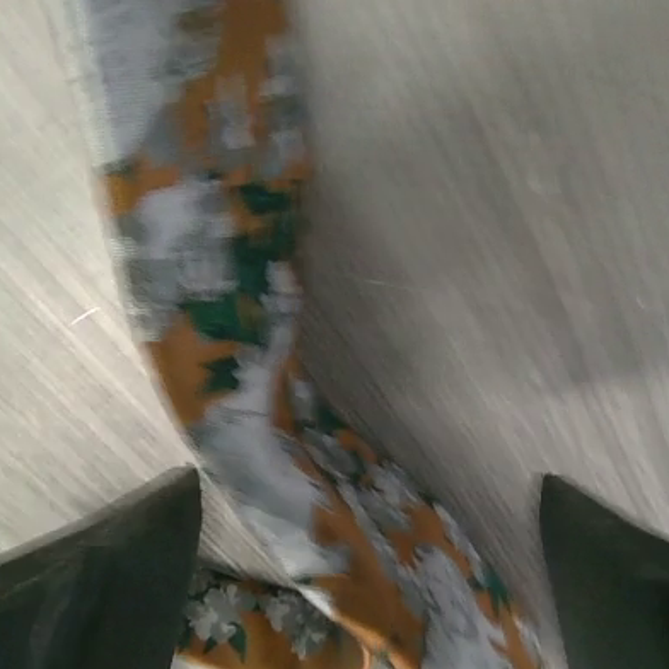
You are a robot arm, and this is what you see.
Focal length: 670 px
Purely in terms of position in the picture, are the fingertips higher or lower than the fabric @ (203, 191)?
Lower.
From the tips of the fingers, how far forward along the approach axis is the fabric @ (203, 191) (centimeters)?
~0.8 centimeters.
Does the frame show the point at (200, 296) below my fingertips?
Nope.
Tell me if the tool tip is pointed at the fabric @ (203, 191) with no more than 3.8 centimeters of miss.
Nope.
